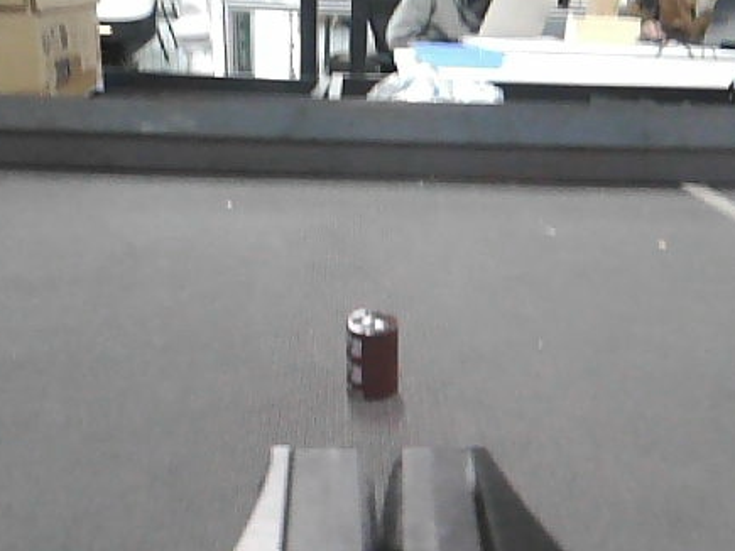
**Question:** how much further is pixel (321, 176) than the capacitor at (372, 354) from the cam
**Answer:** 44.7 centimeters.

**Question:** how much further is pixel (49, 93) than pixel (473, 430) from the cam
**Answer:** 48.1 centimeters.

**Question:** how much further is pixel (727, 467) than pixel (279, 546) from the cam
**Answer:** 31.8 centimeters.

